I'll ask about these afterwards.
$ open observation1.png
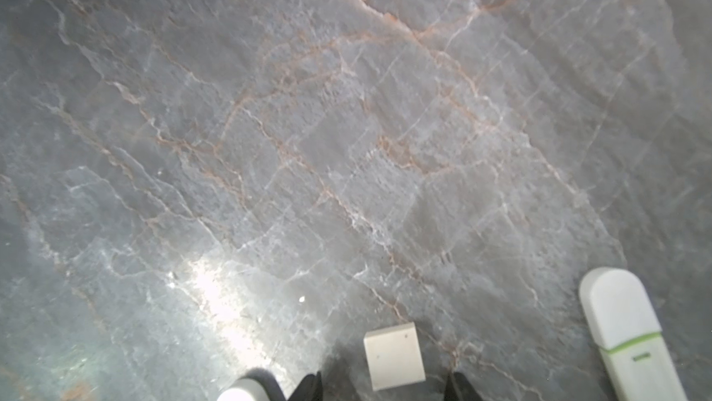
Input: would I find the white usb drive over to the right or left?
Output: right
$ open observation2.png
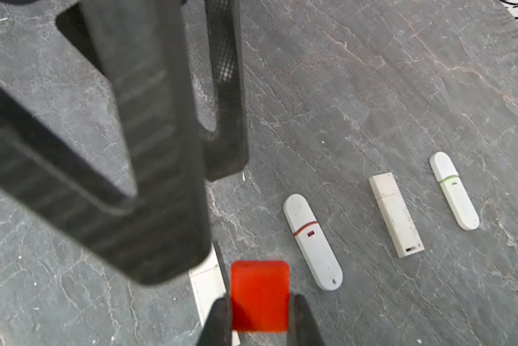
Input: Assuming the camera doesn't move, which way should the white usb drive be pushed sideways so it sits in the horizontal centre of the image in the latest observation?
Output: left
